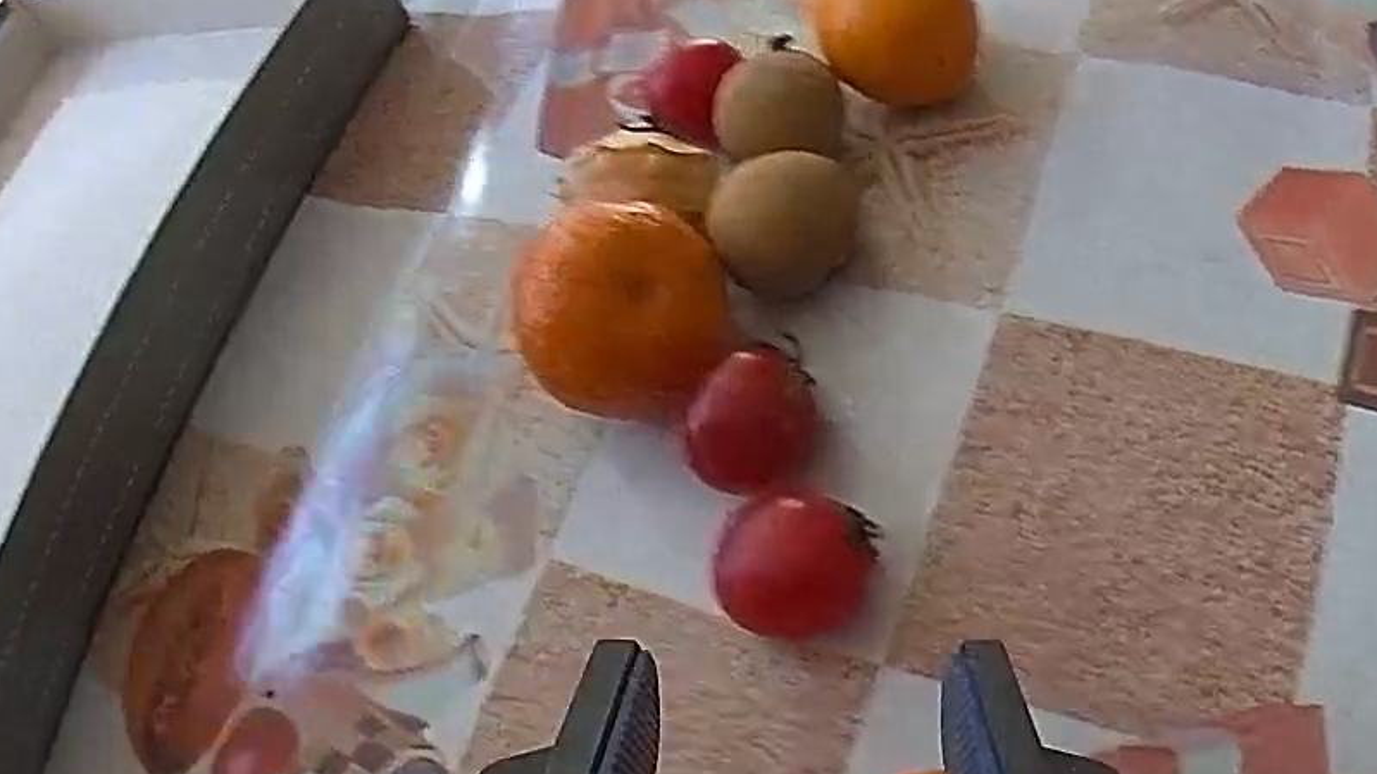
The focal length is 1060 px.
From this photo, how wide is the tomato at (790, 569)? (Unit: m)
0.023 m

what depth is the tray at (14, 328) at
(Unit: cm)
25.8 cm

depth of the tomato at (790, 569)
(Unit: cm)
15.3 cm

